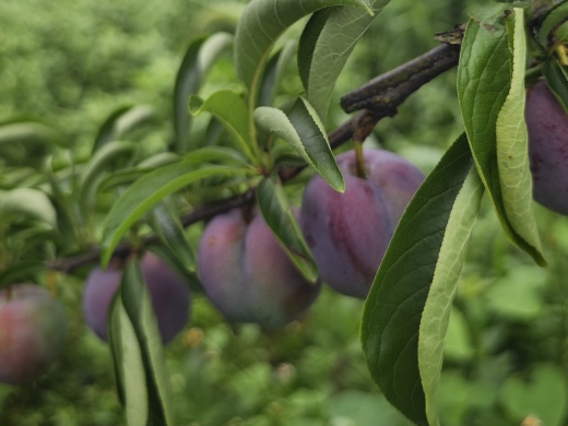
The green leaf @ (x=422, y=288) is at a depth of 356 mm.
